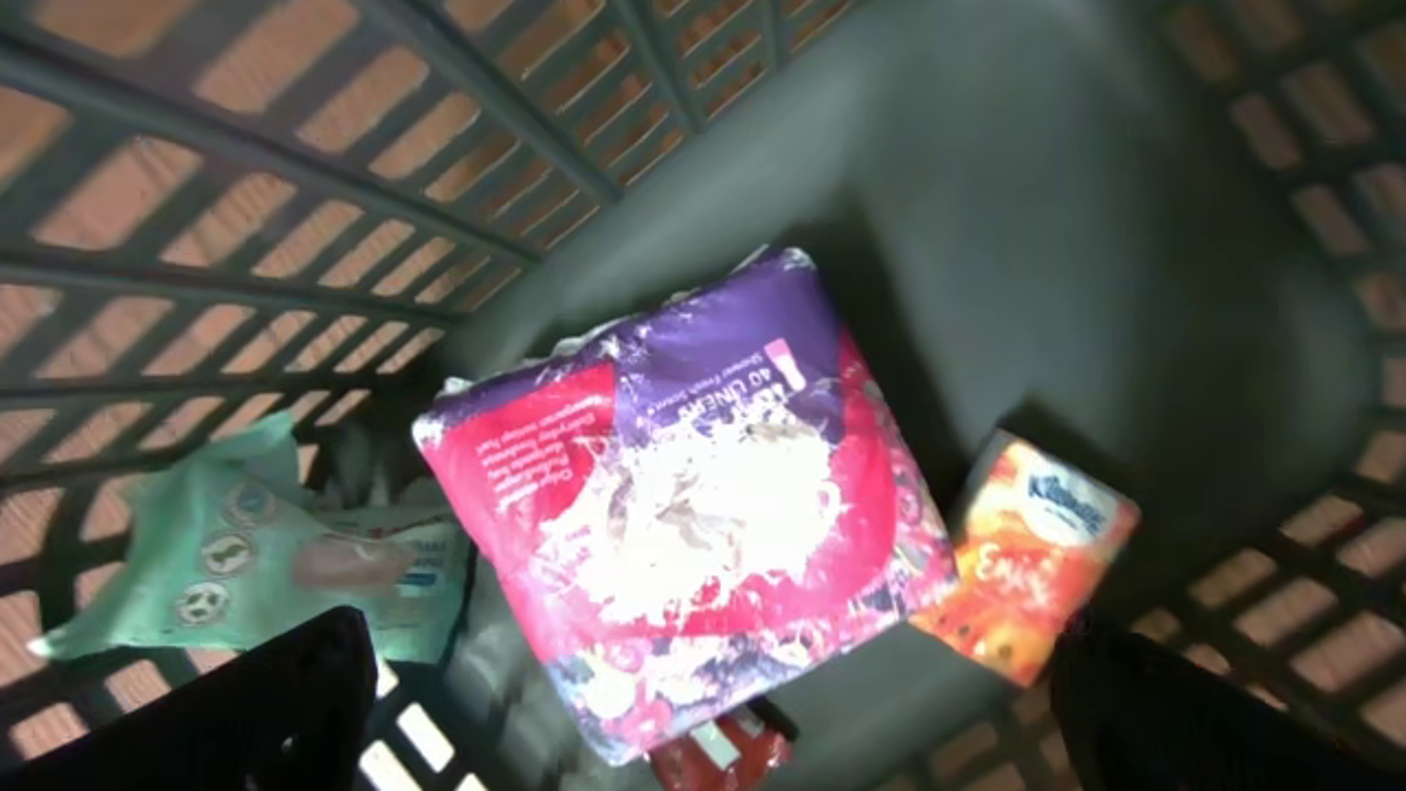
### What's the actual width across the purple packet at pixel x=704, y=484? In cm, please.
Around 12.6 centimeters, I'd say.

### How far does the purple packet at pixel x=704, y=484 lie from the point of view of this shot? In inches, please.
About 8.2 inches.

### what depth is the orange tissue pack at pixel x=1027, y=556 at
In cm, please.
The depth is 23.7 centimeters.

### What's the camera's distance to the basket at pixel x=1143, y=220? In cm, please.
Maybe 24.4 centimeters.

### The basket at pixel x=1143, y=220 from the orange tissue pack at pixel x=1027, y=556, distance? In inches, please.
Close to 4.8 inches.

